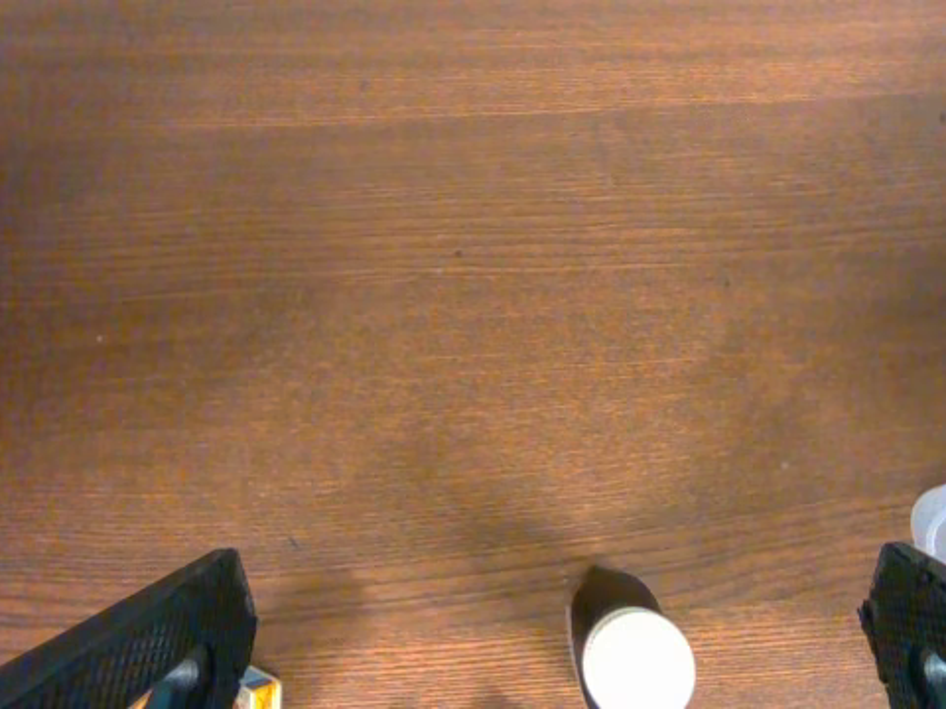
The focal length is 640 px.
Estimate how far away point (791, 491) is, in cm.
30.2
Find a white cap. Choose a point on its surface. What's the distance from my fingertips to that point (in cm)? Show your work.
Where the fingertips would meet: pixel (559, 582), depth ~ 9.5 cm
White cap: pixel (635, 656), depth ~ 17.6 cm
Ahead = object depth - fingertip depth = 17.6 - 9.5 = 8.1 cm
Right of the fingertips ~ 2.0 cm
Down from the fingertips ~ 4.9 cm
Distance = sqrt(ahead**2 + right**2 + down**2) = sqrt(8.1**2 + 2.0**2 + 4.9**2) = 9.7 cm
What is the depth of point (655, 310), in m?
0.334
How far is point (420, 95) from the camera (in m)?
0.381
